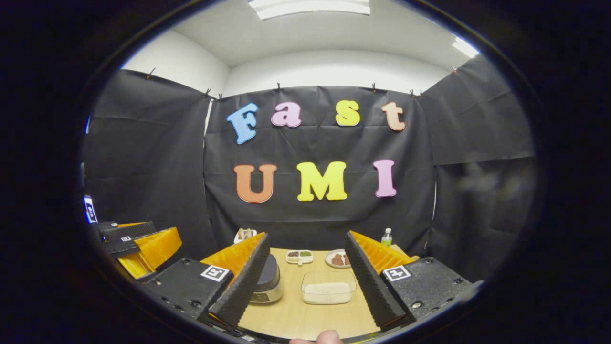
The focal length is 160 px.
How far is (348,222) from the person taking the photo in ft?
3.427

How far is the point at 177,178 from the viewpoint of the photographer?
2.651 feet

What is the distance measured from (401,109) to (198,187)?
5.921 ft

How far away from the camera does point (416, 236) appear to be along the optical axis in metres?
0.900

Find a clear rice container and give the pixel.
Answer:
(328, 291)

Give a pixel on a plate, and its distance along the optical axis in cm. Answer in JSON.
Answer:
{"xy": [337, 258], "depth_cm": 78.0}

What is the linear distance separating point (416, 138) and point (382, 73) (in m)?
1.166

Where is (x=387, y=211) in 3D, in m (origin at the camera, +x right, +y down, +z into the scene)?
(0.613, 0.312, 1.005)

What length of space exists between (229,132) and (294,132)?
20.61 inches

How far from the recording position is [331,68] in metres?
1.437

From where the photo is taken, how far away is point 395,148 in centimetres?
103.1

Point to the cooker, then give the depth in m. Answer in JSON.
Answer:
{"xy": [267, 284], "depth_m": 0.383}

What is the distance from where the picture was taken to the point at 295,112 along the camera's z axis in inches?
42.69

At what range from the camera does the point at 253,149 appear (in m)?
1.090

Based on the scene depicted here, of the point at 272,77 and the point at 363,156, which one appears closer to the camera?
the point at 363,156

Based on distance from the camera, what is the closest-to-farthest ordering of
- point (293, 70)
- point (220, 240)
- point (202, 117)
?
point (202, 117), point (220, 240), point (293, 70)

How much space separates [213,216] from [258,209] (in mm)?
407

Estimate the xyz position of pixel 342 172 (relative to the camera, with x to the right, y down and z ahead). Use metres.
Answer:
(0.267, -0.019, 1.085)

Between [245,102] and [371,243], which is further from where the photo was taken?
[245,102]

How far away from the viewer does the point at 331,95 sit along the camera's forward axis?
1.082 meters
